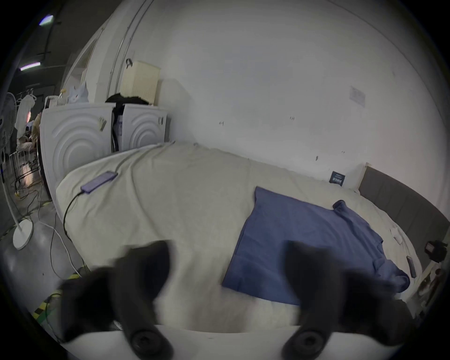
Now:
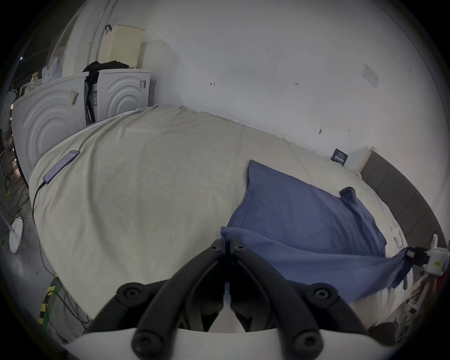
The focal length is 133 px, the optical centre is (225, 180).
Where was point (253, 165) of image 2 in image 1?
[259, 190]
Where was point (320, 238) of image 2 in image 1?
[313, 236]
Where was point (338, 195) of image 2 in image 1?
[331, 208]
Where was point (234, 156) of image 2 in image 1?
[244, 184]
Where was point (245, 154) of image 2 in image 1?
[252, 182]
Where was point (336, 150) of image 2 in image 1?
[333, 172]
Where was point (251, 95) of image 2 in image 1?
[255, 132]
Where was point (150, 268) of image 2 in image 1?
[194, 249]
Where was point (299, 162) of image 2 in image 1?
[297, 186]
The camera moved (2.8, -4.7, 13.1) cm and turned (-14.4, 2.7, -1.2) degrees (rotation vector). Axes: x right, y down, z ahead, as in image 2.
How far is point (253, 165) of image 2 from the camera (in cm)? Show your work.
In image 1: (259, 190)
Lens distortion: small
Without the rotation = (259, 190) rotated by (14.4, -2.7, 1.2) degrees = (253, 157)
Parallax in y = 157 - 165 = -8 px, too small to triangulate
Depth ~ 41.1 cm
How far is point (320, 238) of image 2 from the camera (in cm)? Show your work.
In image 1: (313, 236)
Lens distortion: too large to triangulate
Depth ~ 23.6 cm
